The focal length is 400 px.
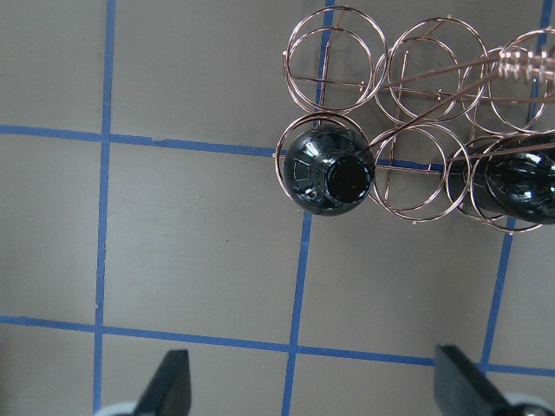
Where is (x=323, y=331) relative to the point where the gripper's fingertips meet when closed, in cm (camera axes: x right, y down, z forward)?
(3.9, 9.7, 33.8)

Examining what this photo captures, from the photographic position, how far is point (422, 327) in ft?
1.620

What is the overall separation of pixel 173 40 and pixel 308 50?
153mm

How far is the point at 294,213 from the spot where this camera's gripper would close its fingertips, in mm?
321

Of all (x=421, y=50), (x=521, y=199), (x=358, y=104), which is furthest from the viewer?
(x=421, y=50)

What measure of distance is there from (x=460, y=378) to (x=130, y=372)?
488 mm

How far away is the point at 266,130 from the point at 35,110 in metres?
0.271

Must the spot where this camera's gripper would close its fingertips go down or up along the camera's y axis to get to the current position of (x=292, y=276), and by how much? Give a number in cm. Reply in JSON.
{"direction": "down", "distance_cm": 2.6}

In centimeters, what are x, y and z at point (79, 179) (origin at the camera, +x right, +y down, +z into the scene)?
(-24.2, -3.0, 47.6)

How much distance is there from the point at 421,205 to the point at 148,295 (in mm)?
339

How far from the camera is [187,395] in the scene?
14.3cm

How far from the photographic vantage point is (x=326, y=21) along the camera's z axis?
1.462 feet

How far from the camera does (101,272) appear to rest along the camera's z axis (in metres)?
0.493

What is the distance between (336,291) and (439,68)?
28.3cm

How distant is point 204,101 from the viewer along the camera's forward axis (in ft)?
1.509

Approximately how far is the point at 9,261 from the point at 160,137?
248 mm

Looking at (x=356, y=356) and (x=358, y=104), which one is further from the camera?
(x=356, y=356)

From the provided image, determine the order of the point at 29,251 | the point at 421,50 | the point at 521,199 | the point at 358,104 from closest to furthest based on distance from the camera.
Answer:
the point at 521,199, the point at 358,104, the point at 421,50, the point at 29,251

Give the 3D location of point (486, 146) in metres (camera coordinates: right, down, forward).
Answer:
(0.194, -0.056, 0.382)

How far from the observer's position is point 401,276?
485 millimetres

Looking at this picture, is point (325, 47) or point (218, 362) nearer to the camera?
point (325, 47)

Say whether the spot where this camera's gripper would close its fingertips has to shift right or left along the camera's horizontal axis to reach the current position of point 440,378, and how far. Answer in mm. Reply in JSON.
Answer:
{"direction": "right", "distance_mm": 44}

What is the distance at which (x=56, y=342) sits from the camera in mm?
508

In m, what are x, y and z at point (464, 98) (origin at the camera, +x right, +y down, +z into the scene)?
(0.204, -0.120, 0.449)

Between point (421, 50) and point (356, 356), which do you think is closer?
point (421, 50)

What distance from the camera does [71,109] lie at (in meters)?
0.464

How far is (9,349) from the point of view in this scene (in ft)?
1.676
